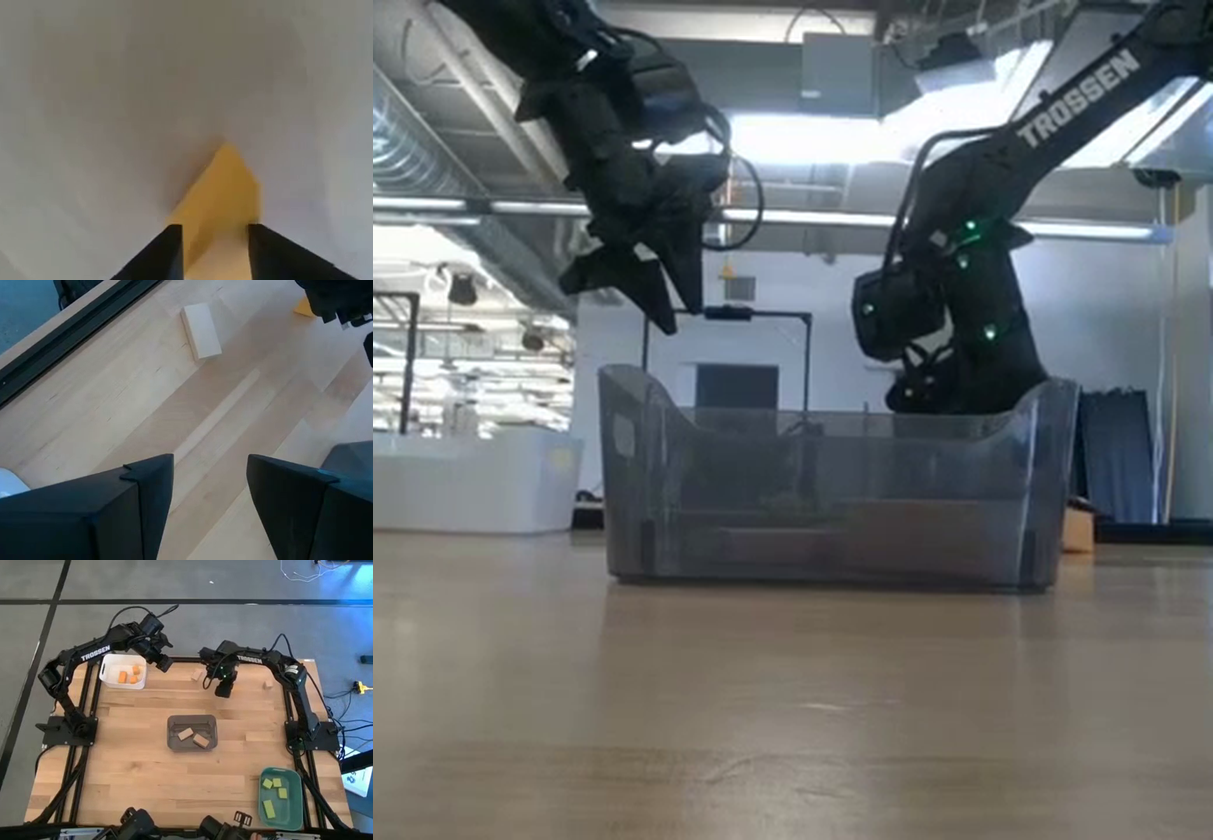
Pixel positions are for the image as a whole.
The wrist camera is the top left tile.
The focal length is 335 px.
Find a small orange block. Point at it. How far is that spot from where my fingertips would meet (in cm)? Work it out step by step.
Where the fingertips would meet: pixel (213, 244), depth: about 10.9 cm
Small orange block: pixel (220, 213), depth: about 13.1 cm
Ahead = object depth - fingertip depth = 13.1 - 10.9 = 2.2 cm
Right of the fingertips: about 0.5 cm
Down from the fingertips: about -0.8 cm
Total distance = sqrt(ahead^2 + right^2 + down^2) = sqrt(2.2^2 + 0.5^2 + (-0.8)^2) = 2.4 cm
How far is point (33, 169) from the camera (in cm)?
12.2
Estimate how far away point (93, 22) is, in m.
0.10
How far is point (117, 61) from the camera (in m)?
0.10
